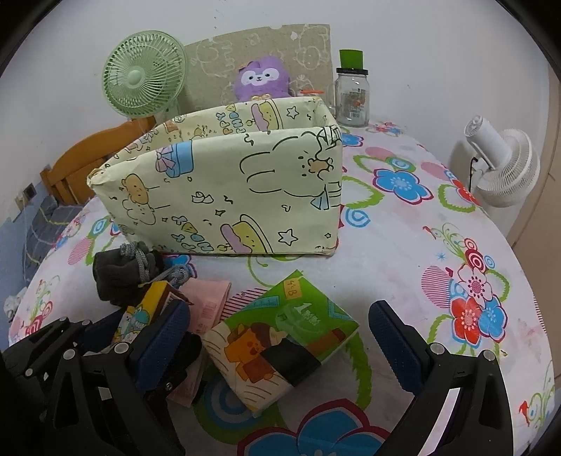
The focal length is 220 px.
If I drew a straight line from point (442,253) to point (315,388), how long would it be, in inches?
6.0 in
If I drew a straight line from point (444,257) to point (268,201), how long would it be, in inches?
6.2 in
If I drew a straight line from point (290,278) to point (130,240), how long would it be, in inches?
6.3 in
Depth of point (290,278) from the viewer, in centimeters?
12.8 cm
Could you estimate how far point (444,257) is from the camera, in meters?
0.148 m
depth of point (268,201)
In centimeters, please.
13.2 cm
